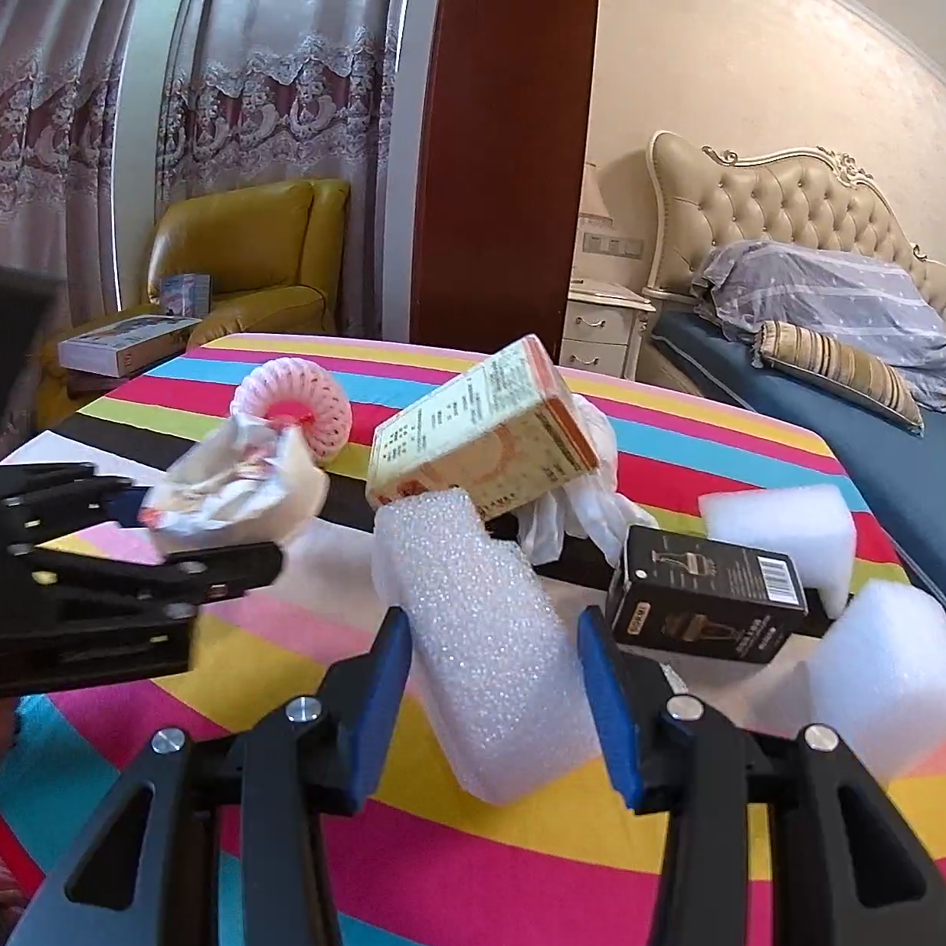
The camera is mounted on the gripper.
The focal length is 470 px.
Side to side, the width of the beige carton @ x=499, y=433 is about 69 mm.
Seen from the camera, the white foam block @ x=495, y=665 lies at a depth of 118 mm.
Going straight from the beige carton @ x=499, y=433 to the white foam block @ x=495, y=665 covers 108 mm.
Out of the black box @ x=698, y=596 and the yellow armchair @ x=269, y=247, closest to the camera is the black box.
